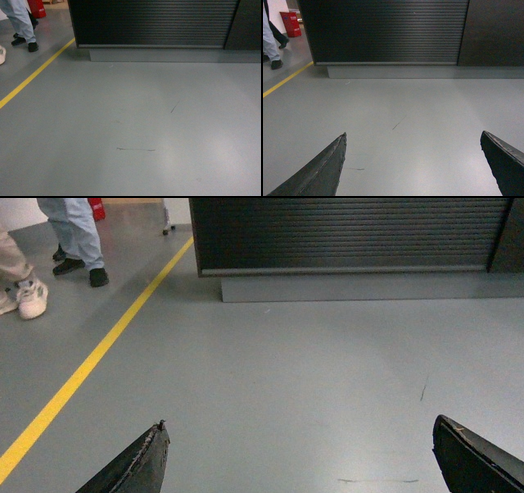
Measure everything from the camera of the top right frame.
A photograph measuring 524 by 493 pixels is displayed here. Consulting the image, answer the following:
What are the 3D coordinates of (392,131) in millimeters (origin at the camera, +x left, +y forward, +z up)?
(28, 998, -187)

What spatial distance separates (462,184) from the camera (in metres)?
0.705

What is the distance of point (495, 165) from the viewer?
0.084 metres

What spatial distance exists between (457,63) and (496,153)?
1.544m

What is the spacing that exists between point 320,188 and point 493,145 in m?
0.088

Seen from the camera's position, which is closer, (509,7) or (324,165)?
(324,165)

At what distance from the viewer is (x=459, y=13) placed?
1.296 m

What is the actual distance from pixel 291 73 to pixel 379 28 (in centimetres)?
116.2

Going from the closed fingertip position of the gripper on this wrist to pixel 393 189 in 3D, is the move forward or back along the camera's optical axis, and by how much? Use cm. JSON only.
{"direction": "forward", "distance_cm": 58.7}

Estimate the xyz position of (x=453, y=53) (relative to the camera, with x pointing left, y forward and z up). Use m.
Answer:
(-0.504, 1.455, 0.426)

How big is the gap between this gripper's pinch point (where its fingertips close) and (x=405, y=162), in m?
0.759

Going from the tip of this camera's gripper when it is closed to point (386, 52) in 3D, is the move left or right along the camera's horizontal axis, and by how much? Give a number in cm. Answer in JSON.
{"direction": "left", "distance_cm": 9.9}

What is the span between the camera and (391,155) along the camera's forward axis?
840mm

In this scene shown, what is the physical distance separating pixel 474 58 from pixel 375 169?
1.273m

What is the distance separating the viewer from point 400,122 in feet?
3.534

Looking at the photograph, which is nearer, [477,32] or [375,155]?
[375,155]

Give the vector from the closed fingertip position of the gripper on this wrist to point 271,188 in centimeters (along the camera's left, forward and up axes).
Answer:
(53.8, 58.7, -34.8)

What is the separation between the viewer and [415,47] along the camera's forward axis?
4.726ft

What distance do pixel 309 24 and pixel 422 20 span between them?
0.944 m

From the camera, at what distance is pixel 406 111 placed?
117.9 centimetres

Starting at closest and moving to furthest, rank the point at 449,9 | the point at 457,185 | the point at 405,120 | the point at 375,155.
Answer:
the point at 457,185 < the point at 375,155 < the point at 405,120 < the point at 449,9

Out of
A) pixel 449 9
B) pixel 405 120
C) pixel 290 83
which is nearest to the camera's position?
pixel 405 120

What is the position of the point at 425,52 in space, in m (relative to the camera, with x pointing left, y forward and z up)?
(-0.260, 1.457, 0.434)

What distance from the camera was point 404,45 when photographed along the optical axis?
1.430 metres

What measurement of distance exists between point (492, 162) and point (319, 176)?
0.087 meters

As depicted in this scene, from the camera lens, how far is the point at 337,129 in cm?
101.1

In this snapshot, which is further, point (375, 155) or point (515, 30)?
point (515, 30)
